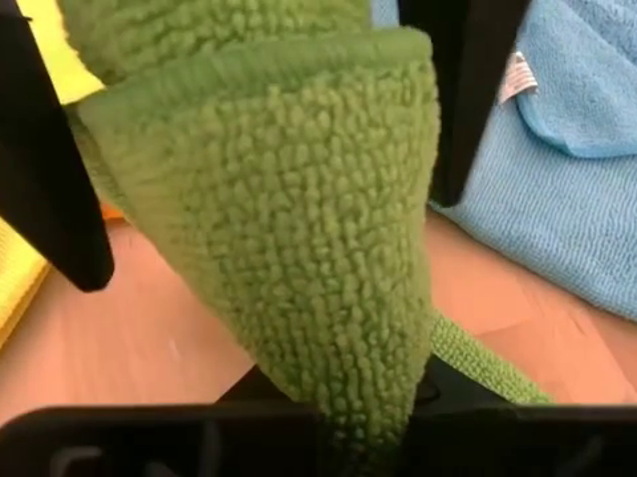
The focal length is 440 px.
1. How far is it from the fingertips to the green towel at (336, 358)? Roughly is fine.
Approximately 5 cm.
